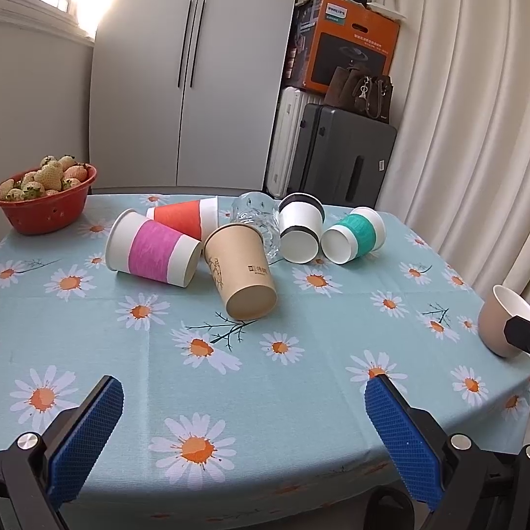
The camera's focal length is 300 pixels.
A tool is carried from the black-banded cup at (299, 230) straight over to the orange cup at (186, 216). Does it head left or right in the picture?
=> left
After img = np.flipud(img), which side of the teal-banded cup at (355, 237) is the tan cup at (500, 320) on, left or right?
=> right
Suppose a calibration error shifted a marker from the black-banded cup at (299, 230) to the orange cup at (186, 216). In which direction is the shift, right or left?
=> left
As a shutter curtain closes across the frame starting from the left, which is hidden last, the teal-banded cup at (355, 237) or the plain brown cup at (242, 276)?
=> the teal-banded cup
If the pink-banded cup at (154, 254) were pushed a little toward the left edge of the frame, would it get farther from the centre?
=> yes
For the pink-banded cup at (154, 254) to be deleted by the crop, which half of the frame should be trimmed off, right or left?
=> left
